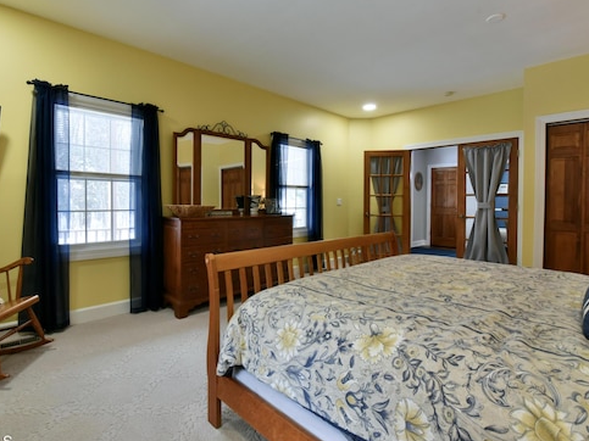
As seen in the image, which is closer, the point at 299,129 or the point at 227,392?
the point at 227,392

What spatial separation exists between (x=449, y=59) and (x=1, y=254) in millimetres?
4644

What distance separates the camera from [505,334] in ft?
3.86

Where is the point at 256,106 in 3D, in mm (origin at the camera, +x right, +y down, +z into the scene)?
(-530, -1583, 4309)

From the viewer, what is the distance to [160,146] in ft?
11.0

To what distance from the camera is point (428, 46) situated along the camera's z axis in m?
3.17

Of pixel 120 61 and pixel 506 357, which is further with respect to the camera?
pixel 120 61

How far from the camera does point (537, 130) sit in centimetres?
374

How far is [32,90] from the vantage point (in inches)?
101

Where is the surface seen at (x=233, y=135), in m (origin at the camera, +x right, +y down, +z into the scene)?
(-0.79, -1.09, 3.99)

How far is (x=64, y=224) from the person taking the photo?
275cm

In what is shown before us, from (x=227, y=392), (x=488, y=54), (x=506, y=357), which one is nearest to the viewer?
(x=506, y=357)

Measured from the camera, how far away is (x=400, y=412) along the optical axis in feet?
3.30

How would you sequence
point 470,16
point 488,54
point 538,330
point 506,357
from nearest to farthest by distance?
point 506,357 < point 538,330 < point 470,16 < point 488,54

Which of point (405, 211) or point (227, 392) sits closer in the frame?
point (227, 392)

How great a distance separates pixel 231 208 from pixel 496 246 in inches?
148

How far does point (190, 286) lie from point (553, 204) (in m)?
4.13

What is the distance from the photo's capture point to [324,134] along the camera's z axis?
537 centimetres

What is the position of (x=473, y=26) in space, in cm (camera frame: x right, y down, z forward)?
(156, -171, 280)

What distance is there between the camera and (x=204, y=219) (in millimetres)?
3297

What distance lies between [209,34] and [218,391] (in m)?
2.92

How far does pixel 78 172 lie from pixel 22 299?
46.1 inches

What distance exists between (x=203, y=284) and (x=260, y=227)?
962 millimetres
